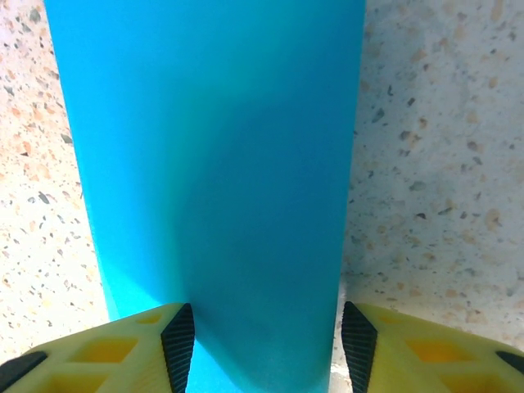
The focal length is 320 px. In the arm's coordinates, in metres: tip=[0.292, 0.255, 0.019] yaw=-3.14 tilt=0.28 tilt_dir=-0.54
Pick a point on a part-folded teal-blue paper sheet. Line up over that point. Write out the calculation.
Part-folded teal-blue paper sheet: pixel (211, 106)
Going straight down, the gripper lands at: (272, 306)
Error right in the image ≈ -0.017 m
Error up in the image ≈ 0.059 m
Image right, in the arm's axes = (cos(yaw), sin(yaw)) = (cos(-3.14), sin(-3.14)) = (-1.000, -0.002)
Image up, in the arm's axes = (-sin(yaw), cos(yaw)) = (0.002, -1.000)
Move = error right × image right + error up × image up = -0.017 × (-1.000, -0.002) + 0.059 × (0.002, -1.000) = (0.017, -0.059) m
Goal = tip + move = (0.292, 0.255) + (0.017, -0.059) = (0.309, 0.196) m
Length of the move = √(0.017² + (-0.059)²) = 0.061 m
Lined up before moving (within 0.02 m)? 0.061 ≥ 0.02, so no
